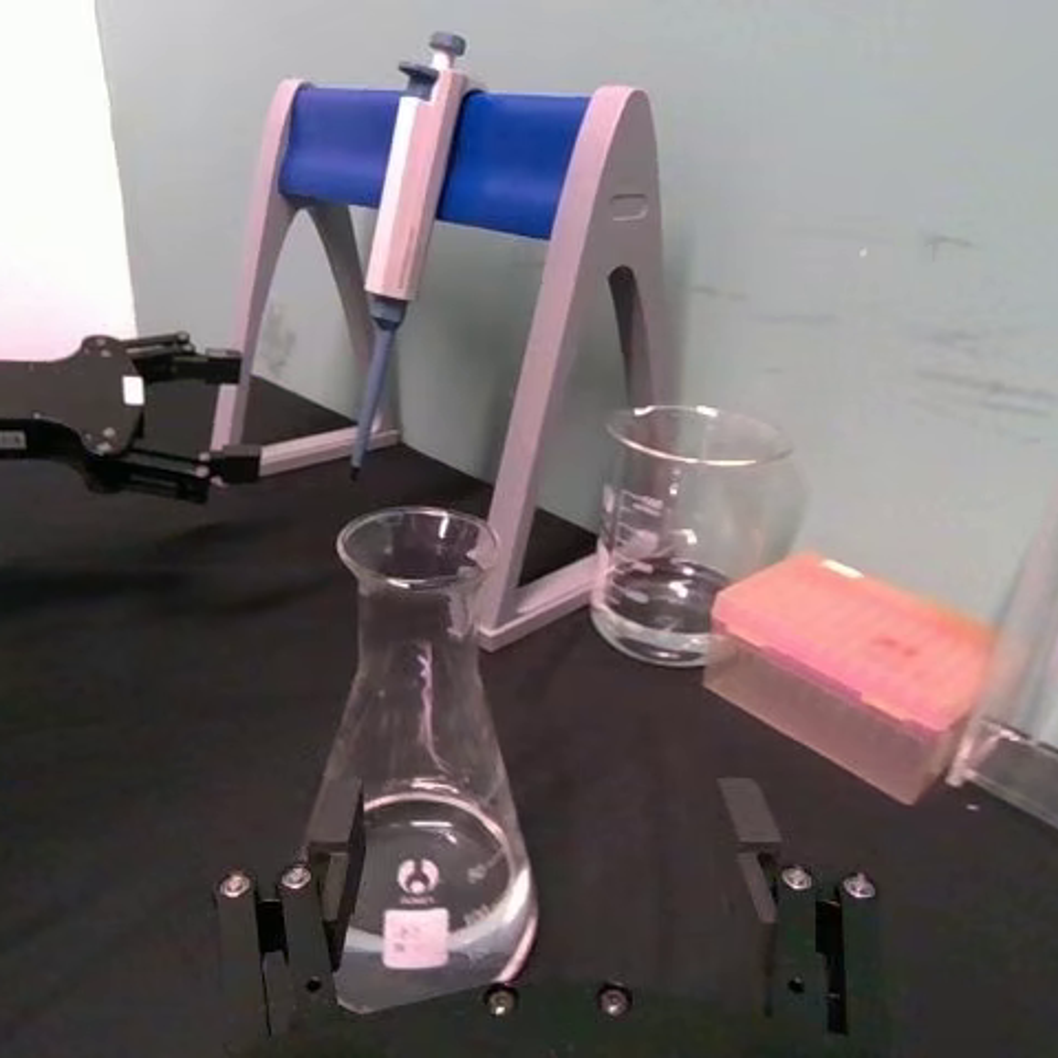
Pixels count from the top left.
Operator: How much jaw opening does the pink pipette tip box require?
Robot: about 11.6 centimeters
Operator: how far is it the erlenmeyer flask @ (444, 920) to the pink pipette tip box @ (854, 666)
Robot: about 21.9 centimeters
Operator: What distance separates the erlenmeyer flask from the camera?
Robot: about 25.0 centimeters
